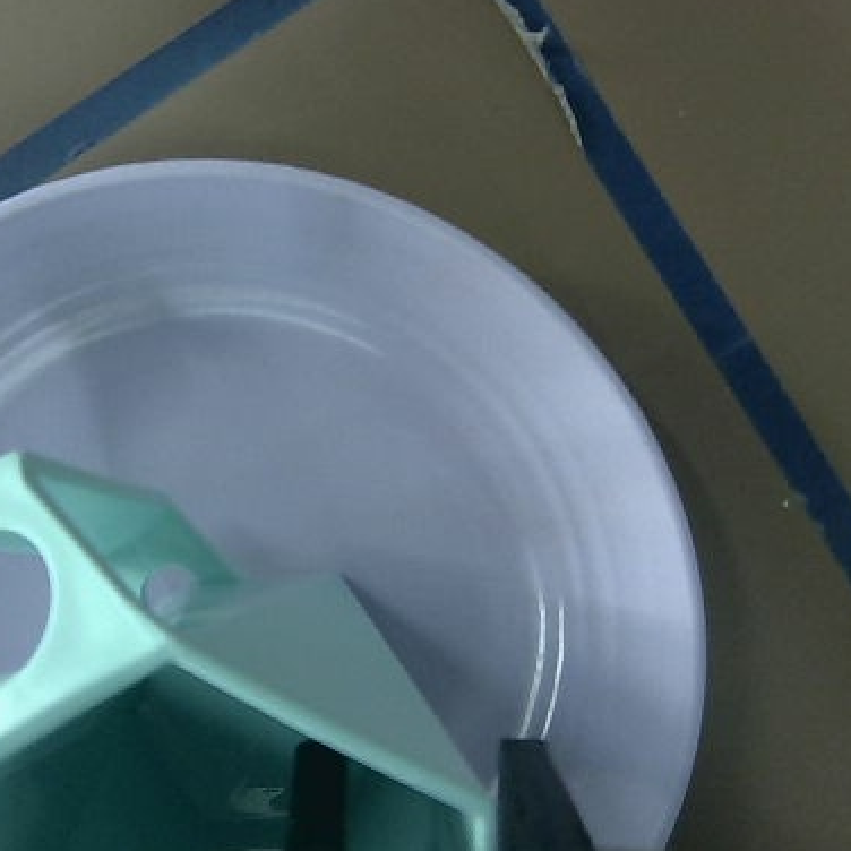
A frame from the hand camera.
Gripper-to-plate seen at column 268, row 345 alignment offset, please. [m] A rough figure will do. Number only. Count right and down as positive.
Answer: (-0.03, -0.07)
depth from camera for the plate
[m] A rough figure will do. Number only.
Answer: 0.23
